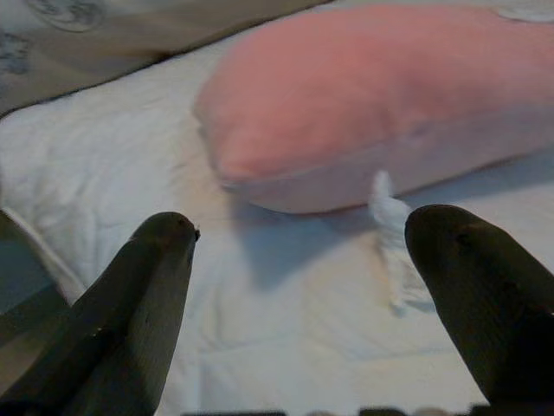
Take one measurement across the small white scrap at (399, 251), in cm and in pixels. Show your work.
Real size ≈ 9.8 cm
Edges: (380, 172), (411, 301)
Size in the image = √((411 − 380)² + (301 − 172)²) = 133 px
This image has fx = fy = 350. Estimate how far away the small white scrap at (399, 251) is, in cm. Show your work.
Depth = focal length × real size ÷ size in the image = 350 × 9.8 ÷ 133 = 25.8 cm
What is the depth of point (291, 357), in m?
0.244
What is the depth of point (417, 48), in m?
0.265
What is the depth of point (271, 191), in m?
0.224
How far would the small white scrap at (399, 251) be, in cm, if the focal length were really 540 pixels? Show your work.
Depth = focal length × real size ÷ size in the image = 540 × 9.8 ÷ 133 = 39.8 cm
